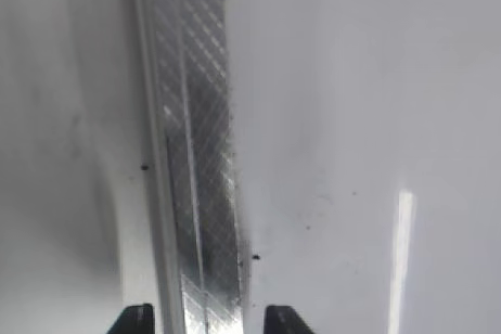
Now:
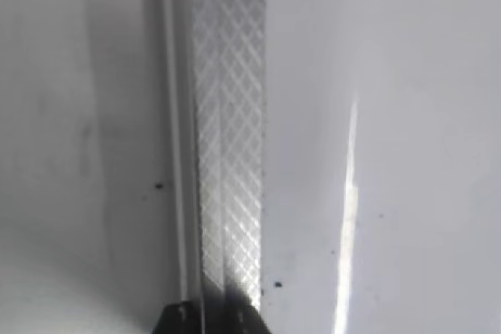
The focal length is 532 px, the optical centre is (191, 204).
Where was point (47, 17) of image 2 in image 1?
[35, 17]
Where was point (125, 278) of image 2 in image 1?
[112, 247]
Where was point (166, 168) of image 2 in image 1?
[145, 148]
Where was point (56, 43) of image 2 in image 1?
[44, 39]
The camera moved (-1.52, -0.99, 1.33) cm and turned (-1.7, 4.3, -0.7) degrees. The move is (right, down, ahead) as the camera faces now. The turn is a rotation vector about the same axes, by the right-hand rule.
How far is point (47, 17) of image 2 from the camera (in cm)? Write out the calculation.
Same point in image 1: (35, 17)
Lens distortion: small
Without the rotation = (35, 17) rotated by (1.7, -4.3, 0.7) degrees = (-9, -8)
Disparity in x = -9 - 47 = -56 px
Pixels from centre = -9 - 191 = -200 px
Depth = (focal length * move right - pixels from centre * move ahead) / disparity = (532 * (-1.52) - (-200) * 1.33) / (-56) = (-808.64 - (-266)) / (-56) = -542.64 / (-56) = 9.7 cm
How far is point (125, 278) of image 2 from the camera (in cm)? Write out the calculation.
Same point in image 1: (112, 247)
Lens distortion: small
Without the rotation = (112, 247) rotated by (1.7, -4.3, 0.7) degrees = (70, 230)
Disparity in x = 70 - 125 = -55 px
Pixels from centre = 70 - 191 = -121 px
Depth = (focal length * move right - pixels from centre * move ahead) / disparity = (532 * (-1.52) - (-121) * 1.33) / (-55) = (-808.64 - (-160.93)) / (-55) = -647.71 / (-55) = 11.8 cm
